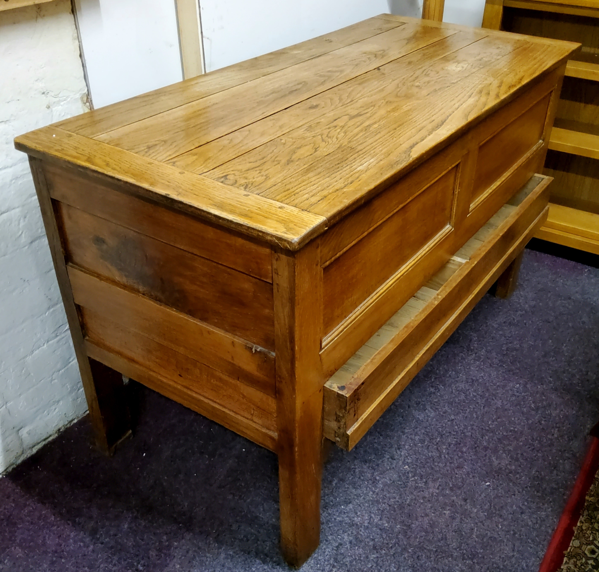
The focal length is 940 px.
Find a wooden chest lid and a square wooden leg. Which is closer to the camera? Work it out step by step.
Wooden chest lid: at (301, 123), depth ≈ 199.4 cm
Square wooden leg: at (299, 398), depth ≈ 179.0 cm
Comparison: 179.0 < 199.4
Answer: square wooden leg
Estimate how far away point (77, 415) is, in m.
2.485
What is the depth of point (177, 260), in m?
1.825
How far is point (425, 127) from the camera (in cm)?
197.5
